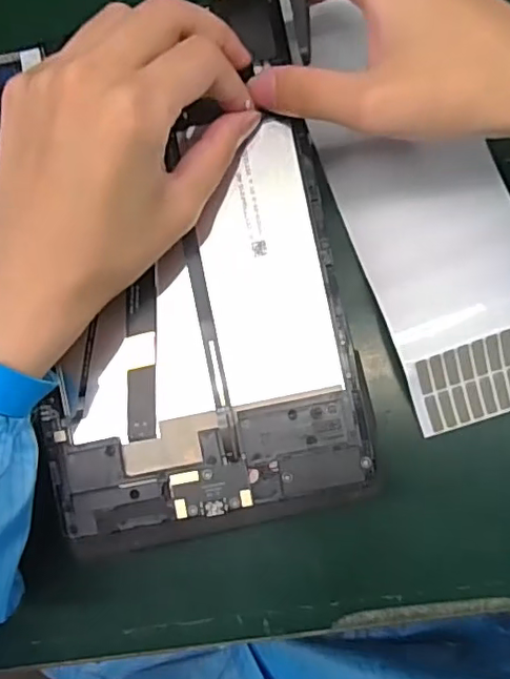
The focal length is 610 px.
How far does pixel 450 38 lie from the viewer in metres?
0.24

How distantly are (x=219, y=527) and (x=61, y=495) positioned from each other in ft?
0.26

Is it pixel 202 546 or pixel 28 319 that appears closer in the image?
pixel 28 319

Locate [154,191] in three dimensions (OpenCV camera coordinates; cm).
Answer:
(-4.1, -5.8, 25.1)

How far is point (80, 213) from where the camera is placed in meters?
0.24

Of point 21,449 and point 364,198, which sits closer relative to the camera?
point 21,449

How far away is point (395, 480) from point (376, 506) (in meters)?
0.02

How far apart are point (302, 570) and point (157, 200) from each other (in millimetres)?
199

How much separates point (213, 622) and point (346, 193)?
0.24 metres

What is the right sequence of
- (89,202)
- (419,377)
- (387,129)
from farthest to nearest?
(419,377)
(387,129)
(89,202)

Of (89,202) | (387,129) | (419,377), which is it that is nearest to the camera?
(89,202)

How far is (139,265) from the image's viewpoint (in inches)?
10.46

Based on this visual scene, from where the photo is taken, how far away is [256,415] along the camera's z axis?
0.914ft

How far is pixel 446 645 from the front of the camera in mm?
361

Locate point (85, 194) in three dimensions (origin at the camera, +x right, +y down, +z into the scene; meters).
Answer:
(-0.064, -0.053, 0.234)

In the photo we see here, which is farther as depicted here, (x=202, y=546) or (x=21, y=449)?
(x=202, y=546)

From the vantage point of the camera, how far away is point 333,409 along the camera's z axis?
275 millimetres

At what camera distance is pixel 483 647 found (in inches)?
14.06

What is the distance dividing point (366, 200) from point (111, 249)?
5.82 inches

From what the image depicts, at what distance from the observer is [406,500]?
31.4 cm

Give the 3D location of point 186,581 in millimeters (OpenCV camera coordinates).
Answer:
(-37, 132, 313)

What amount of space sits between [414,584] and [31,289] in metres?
0.24

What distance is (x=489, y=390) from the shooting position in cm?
31.1
